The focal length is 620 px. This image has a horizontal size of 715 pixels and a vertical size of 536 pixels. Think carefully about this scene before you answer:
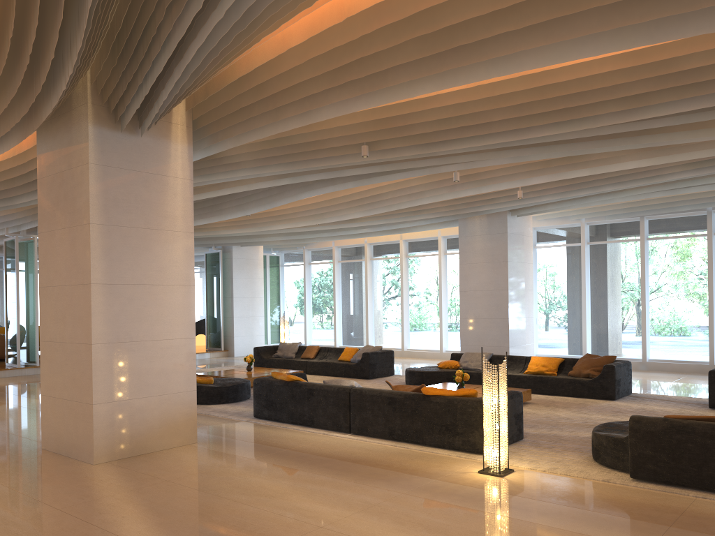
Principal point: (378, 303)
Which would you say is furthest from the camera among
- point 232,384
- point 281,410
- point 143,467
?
point 232,384

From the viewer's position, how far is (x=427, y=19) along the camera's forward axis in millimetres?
4875

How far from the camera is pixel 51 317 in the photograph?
6.99 metres

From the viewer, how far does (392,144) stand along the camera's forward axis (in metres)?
7.80

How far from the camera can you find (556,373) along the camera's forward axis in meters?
10.8

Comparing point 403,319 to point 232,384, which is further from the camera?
point 403,319

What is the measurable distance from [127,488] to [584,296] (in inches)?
472

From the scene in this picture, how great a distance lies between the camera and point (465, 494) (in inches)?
206

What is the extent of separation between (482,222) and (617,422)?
26.3ft

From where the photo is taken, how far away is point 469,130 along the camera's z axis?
24.0 feet

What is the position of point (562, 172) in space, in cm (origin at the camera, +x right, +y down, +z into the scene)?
(280, -201, 945)

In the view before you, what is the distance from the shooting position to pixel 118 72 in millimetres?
5769

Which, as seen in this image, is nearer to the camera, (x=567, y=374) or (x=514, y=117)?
(x=514, y=117)

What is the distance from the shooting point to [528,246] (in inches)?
565

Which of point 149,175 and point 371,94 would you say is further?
point 149,175

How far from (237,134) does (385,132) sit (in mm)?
1821

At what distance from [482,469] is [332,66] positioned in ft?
13.1

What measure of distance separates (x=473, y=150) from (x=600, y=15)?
10.5 ft

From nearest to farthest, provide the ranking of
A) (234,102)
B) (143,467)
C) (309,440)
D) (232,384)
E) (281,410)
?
(143,467) < (234,102) < (309,440) < (281,410) < (232,384)

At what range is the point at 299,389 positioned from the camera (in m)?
8.19

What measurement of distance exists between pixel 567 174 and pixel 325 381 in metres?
4.90

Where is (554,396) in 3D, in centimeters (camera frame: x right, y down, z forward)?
(297, 156, 1044)

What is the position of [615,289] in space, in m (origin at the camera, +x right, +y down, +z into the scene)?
(5.62, -0.33, 14.71)
